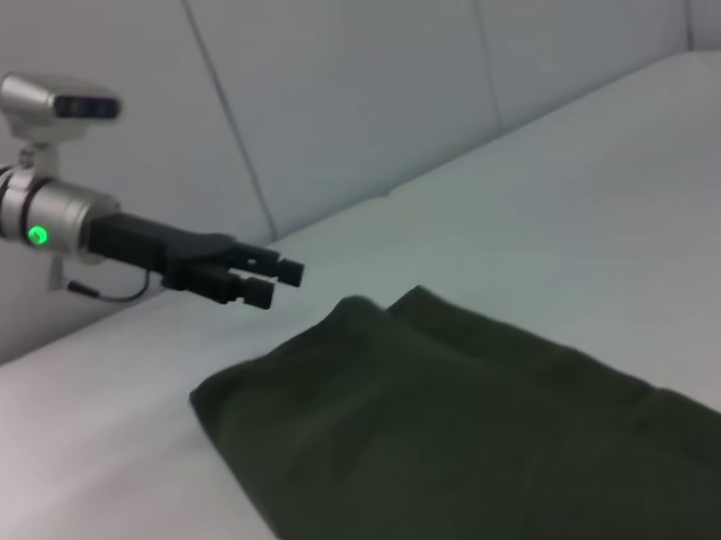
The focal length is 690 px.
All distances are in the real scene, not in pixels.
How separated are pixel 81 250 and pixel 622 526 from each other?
16.17 inches

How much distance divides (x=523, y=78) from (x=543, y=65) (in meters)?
0.040

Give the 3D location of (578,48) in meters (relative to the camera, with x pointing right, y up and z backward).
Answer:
(0.330, 0.336, -1.056)

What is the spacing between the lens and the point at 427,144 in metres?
0.987

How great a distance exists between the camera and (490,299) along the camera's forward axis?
1.938 feet

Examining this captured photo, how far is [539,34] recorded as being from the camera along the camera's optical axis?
1019mm

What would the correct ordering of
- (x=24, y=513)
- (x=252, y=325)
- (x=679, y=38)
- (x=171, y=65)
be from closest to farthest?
(x=24, y=513) → (x=252, y=325) → (x=171, y=65) → (x=679, y=38)

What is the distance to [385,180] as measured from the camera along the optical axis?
3.191 ft

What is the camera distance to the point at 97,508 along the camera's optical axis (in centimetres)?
48.6

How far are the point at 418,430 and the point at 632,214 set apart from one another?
1.118ft

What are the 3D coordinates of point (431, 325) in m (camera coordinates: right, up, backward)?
(0.058, -0.046, -0.570)

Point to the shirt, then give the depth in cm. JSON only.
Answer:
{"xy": [473, 431], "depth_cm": 43.5}

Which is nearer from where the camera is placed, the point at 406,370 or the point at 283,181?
the point at 406,370

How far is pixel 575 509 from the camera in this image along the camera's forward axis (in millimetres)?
356

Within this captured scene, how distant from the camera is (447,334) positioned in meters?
0.550

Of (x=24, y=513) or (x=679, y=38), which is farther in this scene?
(x=679, y=38)

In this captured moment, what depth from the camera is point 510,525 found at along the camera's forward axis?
35.9 cm

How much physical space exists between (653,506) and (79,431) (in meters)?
0.459
